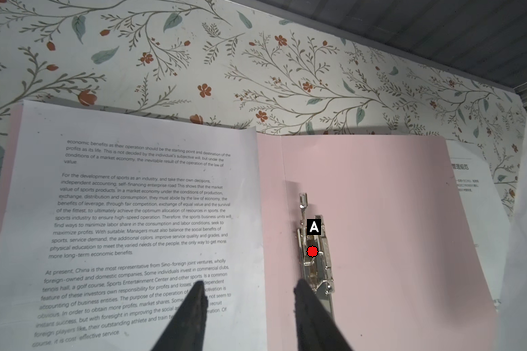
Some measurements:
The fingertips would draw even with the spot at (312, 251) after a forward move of 112 mm.
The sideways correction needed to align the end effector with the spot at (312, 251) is 68 mm right.
